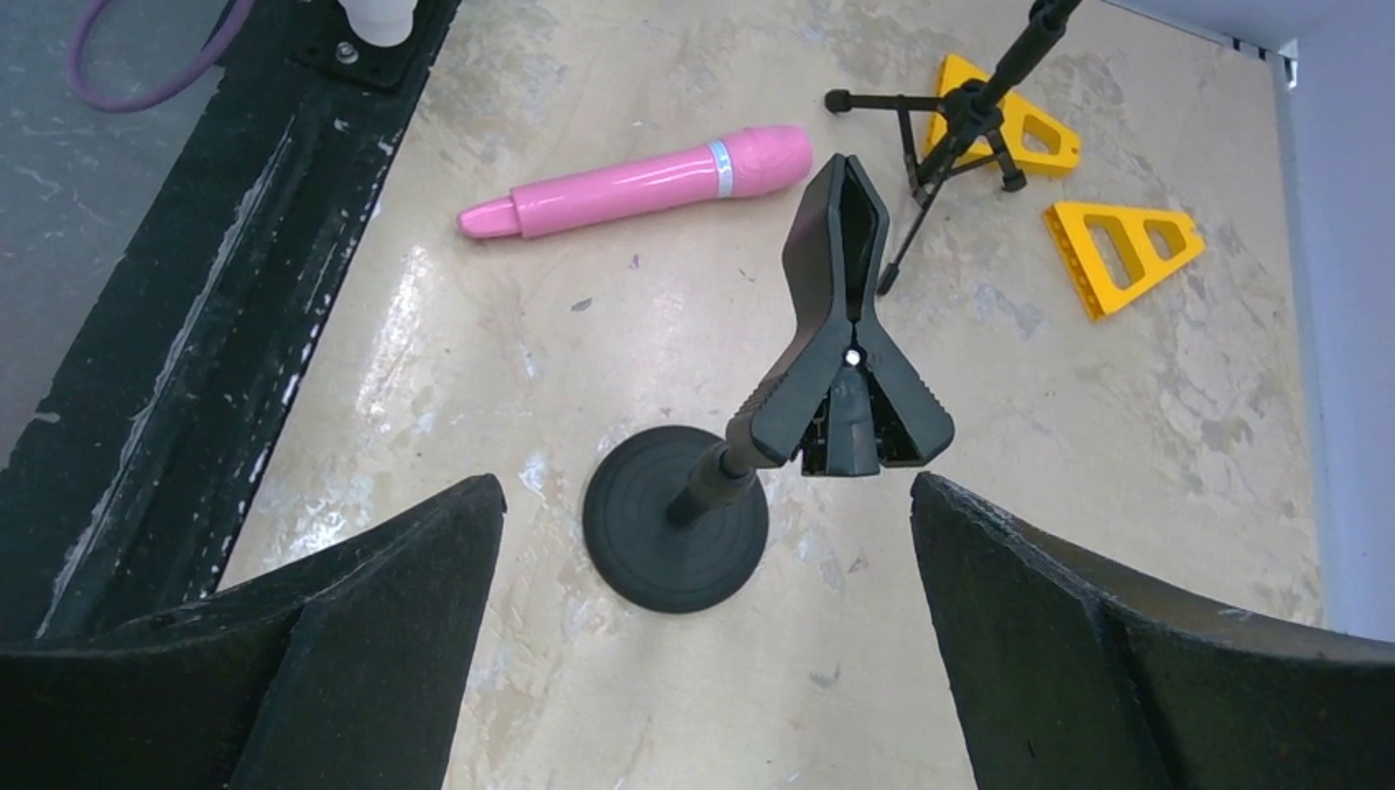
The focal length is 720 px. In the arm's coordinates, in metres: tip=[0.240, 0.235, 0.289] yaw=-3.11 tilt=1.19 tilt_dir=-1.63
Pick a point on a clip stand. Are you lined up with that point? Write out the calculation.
Clip stand: pixel (839, 410)
Where the gripper would land if it went straight down: (597, 623)
Offset right in the image ≈ 0.035 m
Offset up in the image ≈ 0.031 m
Image right, in the arm's axes = (cos(yaw), sin(yaw)) = (cos(-3.11), sin(-3.11)) = (-1.000, -0.032)
Image up, in the arm's axes = (-sin(yaw), cos(yaw)) = (0.032, -1.000)
Move = offset right × image right + offset up × image up = 0.035 × (-1.000, -0.032) + 0.031 × (0.032, -1.000) = (-0.034, -0.032) m
Target = tip + move = (0.240, 0.235) + (-0.034, -0.032) = (0.206, 0.203) m
Length of the move = √((-0.034)² + (-0.032)²) = 0.047 m
Lined up (within 0.02 m)? 0.047 ≥ 0.02, so no
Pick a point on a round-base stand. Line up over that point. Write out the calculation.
Round-base stand: pixel (675, 566)
Where the gripper would land if it went straight down: (597, 623)
Offset right in the image ≈ 0.042 m
Offset up in the image ≈ 0.031 m
Image right, in the arm's axes = (cos(yaw), sin(yaw)) = (cos(-3.11), sin(-3.11)) = (-1.000, -0.032)
Image up, in the arm's axes = (-sin(yaw), cos(yaw)) = (0.032, -1.000)
Move = offset right × image right + offset up × image up = 0.042 × (-1.000, -0.032) + 0.031 × (0.032, -1.000) = (-0.041, -0.032) m
Target = tip + move = (0.240, 0.235) + (-0.041, -0.032) = (0.199, 0.203) m
Length of the move = √((-0.041)² + (-0.032)²) = 0.052 m
Already lined up (within 0.02 m)? 0.052 ≥ 0.02, so no
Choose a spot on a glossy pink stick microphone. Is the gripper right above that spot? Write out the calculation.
Glossy pink stick microphone: pixel (752, 163)
Where the gripper would land if it went straight down: (597, 623)
Offset right in the image ≈ 0.082 m
Offset up in the image ≈ 0.286 m
Image right, in the arm's axes = (cos(yaw), sin(yaw)) = (cos(-3.11), sin(-3.11)) = (-1.000, -0.032)
Image up, in the arm's axes = (-sin(yaw), cos(yaw)) = (0.032, -1.000)
Move = offset right × image right + offset up × image up = 0.082 × (-1.000, -0.032) + 0.286 × (0.032, -1.000) = (-0.073, -0.289) m
Target = tip + move = (0.240, 0.235) + (-0.073, -0.289) = (0.167, -0.054) m
Length of the move = √((-0.073)² + (-0.289)²) = 0.298 m
Lined up (within 0.02 m)? 0.298 ≥ 0.02, so no
